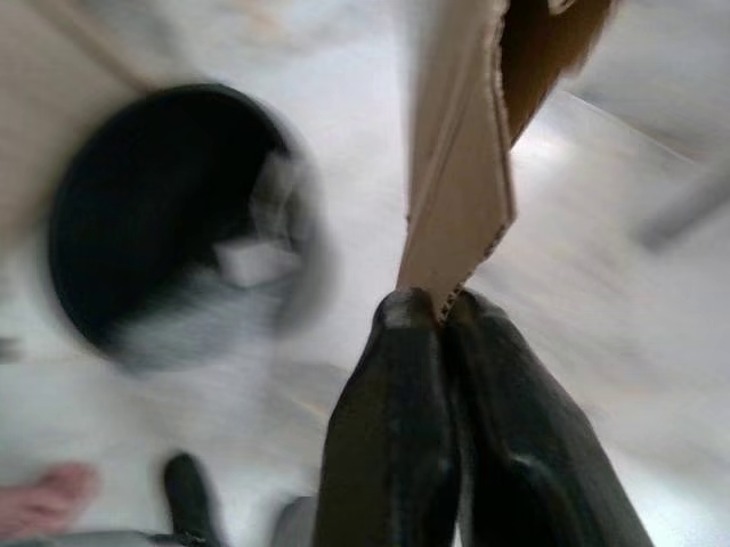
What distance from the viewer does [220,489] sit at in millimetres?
680

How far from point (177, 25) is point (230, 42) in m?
0.110

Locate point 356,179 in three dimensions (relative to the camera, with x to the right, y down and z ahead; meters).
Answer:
(-0.014, -0.136, 0.707)

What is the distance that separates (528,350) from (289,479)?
679mm

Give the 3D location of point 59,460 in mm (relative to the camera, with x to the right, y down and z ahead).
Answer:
(-504, 317, 767)

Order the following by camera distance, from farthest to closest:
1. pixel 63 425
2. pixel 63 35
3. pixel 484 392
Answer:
pixel 63 425 > pixel 63 35 > pixel 484 392

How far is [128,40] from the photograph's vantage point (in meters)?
0.836

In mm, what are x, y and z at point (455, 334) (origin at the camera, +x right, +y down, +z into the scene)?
(14, 10, 73)

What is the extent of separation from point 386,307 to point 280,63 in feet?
2.679

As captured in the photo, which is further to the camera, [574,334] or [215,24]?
[215,24]

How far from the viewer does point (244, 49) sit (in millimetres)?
813

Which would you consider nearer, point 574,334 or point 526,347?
point 526,347

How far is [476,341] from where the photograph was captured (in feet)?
0.227

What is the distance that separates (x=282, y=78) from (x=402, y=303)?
799mm

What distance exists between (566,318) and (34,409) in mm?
879

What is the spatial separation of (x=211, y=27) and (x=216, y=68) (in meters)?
0.080

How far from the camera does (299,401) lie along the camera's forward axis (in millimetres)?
675

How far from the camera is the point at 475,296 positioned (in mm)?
78

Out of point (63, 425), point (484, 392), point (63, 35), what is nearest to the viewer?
point (484, 392)

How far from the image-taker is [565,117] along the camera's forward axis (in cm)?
71.7

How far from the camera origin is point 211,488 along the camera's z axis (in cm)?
68.4

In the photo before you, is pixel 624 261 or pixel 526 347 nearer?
pixel 526 347

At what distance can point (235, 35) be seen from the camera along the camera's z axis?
2.689 feet
